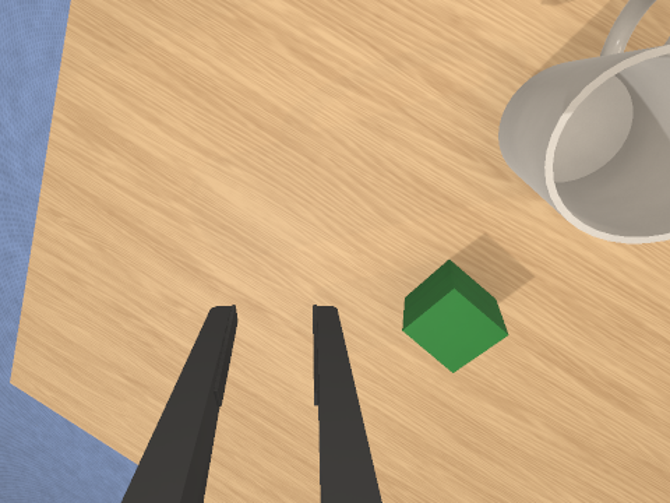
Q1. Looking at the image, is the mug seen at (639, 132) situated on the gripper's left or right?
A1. Right.

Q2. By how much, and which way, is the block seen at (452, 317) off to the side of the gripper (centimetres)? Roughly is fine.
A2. Right by 11 centimetres.

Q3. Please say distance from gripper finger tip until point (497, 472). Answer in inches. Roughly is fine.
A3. 15 inches.

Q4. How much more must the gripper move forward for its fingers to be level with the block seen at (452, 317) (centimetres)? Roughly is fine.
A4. 10 centimetres.

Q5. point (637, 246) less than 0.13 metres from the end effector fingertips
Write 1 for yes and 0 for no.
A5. 0

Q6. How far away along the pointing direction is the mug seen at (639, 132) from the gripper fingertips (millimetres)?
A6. 141 millimetres.

